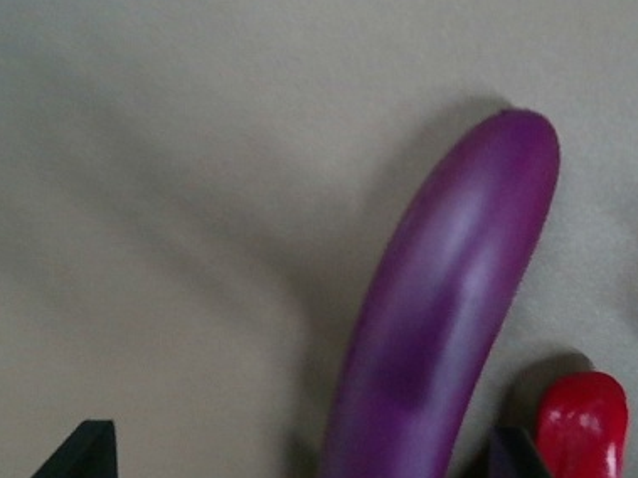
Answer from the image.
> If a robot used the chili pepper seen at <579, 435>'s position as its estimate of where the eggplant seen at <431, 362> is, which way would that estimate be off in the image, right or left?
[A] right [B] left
A
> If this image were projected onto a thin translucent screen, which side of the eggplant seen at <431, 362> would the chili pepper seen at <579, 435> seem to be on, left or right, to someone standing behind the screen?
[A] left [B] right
A
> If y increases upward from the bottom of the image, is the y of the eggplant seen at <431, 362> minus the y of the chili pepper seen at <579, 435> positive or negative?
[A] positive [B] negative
A
